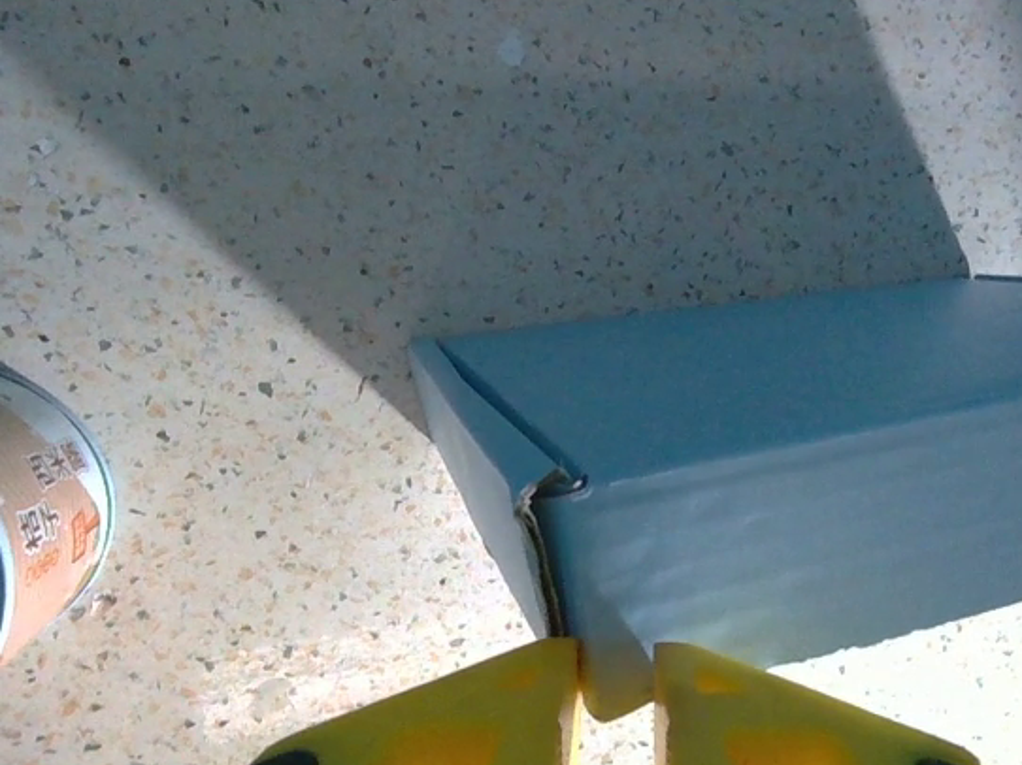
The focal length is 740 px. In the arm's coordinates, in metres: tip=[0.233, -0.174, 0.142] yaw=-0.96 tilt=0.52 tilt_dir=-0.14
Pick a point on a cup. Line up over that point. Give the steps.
Cup: pixel (42, 526)
Spot straight below the gripper: (613, 680)
Error right in the picture ~ -0.088 m
Error up in the picture ~ 0.005 m
Picture right, in the arm's axes = (cos(yaw), sin(yaw)) = (cos(-0.96), sin(-0.96)) = (0.574, -0.819)
Picture up, in the arm's axes = (-sin(yaw), cos(yaw)) = (0.819, 0.574)
Move = error right * picture right + error up * picture up = -0.088 * (0.574, -0.819) + 0.005 * (0.819, 0.574) = (-0.046, 0.075) m
Target = tip + move = (0.233, -0.174) + (-0.046, 0.075) = (0.187, -0.099) m
Length of the move = sqrt((-0.046)**2 + 0.075**2) = 0.088 m
Lined up to begin with (within 0.02 m)? 0.088 >= 0.02, so no
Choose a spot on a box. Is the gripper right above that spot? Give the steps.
Box: pixel (811, 460)
Spot straight below the gripper: (613, 680)
Error right in the picture ~ 0.028 m
Error up in the picture ~ 0.027 m
Picture right, in the arm's axes = (cos(yaw), sin(yaw)) = (cos(-0.96), sin(-0.96)) = (0.574, -0.819)
Picture up, in the arm's axes = (-sin(yaw), cos(yaw)) = (0.819, 0.574)
Move = error right * picture right + error up * picture up = 0.028 * (0.574, -0.819) + 0.027 * (0.819, 0.574) = (0.038, -0.007) m
Target = tip + move = (0.233, -0.174) + (0.038, -0.007) = (0.271, -0.181) m
Length of the move = sqrt(0.038**2 + (-0.007)**2) = 0.039 m
Lined up (within 0.02 m)? 0.039 >= 0.02, so no
